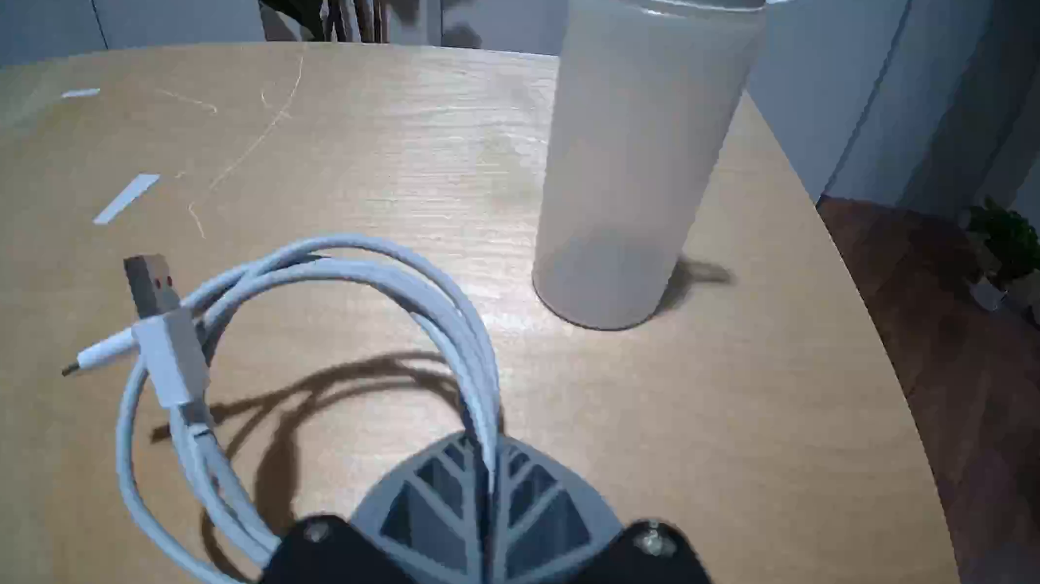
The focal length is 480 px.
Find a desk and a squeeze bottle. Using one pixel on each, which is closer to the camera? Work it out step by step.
Desk: pixel (712, 433), depth ≈ 14.6 cm
Squeeze bottle: pixel (645, 126), depth ≈ 11.6 cm
Comparison: 11.6 < 14.6
Closer: squeeze bottle
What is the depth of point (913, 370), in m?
1.103
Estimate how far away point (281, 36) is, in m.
1.323
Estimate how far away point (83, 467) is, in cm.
13.1
